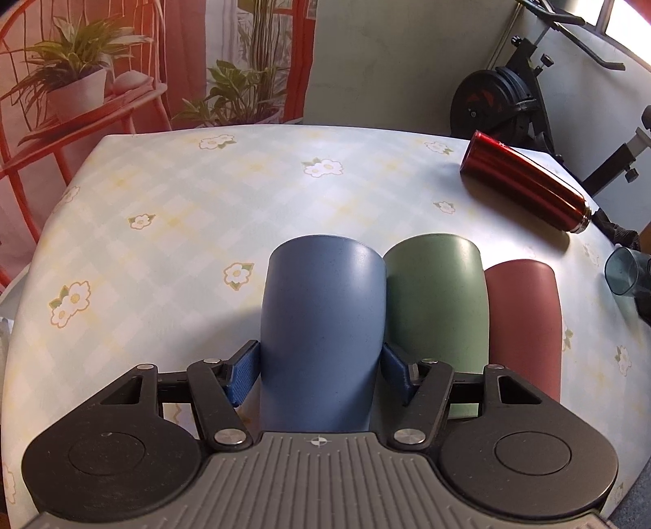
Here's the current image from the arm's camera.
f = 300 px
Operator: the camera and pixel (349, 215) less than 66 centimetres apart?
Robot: yes
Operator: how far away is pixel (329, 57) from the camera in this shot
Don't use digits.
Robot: one hundred one centimetres
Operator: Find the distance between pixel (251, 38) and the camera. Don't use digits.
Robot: sixty-one centimetres
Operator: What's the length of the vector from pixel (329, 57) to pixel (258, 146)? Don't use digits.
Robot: one hundred two centimetres
